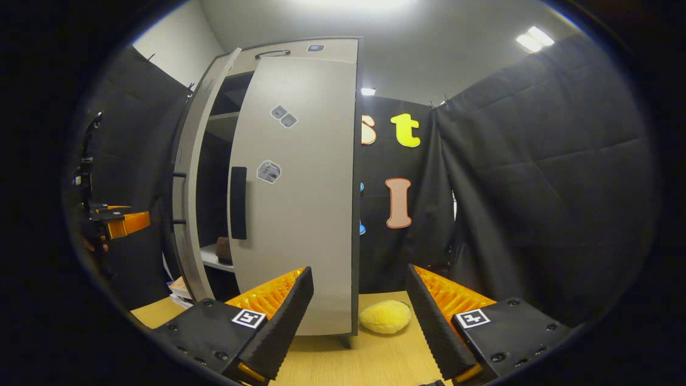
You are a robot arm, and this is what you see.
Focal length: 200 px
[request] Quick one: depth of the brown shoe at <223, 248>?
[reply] It's roughly 42.6 cm from the lens.
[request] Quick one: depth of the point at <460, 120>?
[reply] It's roughly 86.9 cm from the lens.
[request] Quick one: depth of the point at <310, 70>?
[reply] It's roughly 34.7 cm from the lens.
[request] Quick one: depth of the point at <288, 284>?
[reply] It's roughly 12.1 cm from the lens.
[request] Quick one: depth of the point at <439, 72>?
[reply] It's roughly 102.5 cm from the lens.
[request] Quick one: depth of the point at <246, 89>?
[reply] It's roughly 51.5 cm from the lens.
